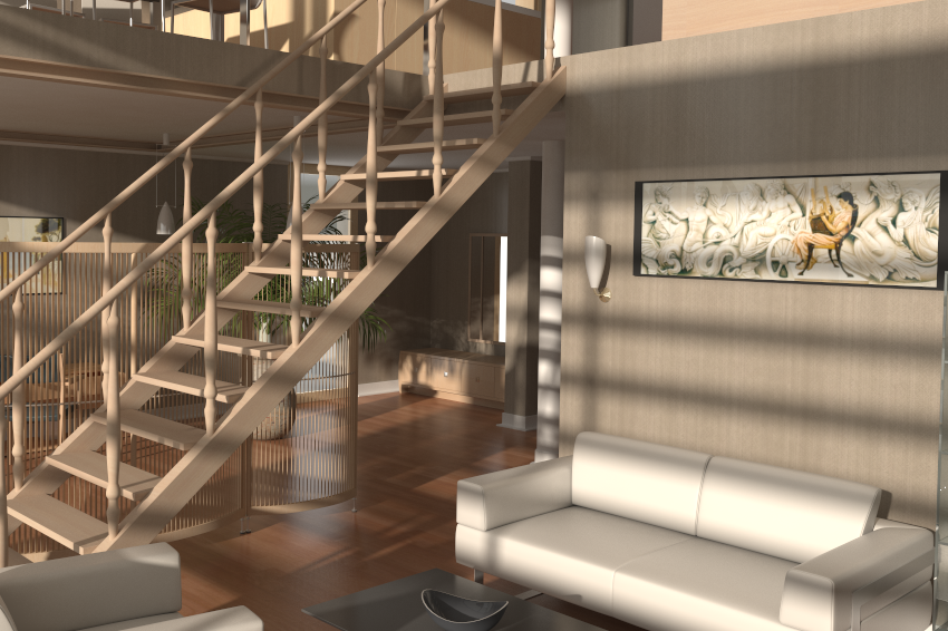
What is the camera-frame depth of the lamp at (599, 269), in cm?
522.9
